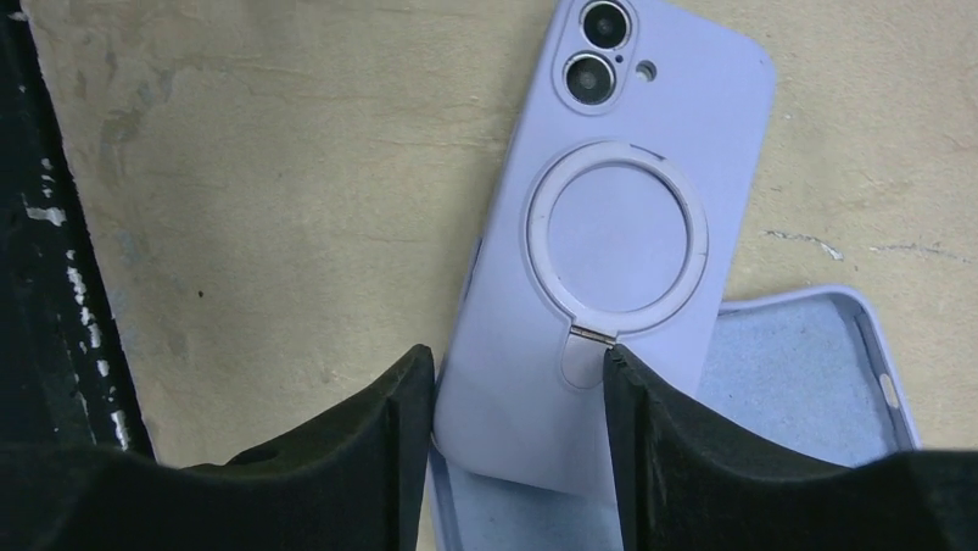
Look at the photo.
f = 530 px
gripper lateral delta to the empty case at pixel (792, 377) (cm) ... right by 9.0
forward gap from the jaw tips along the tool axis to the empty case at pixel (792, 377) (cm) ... 0.8
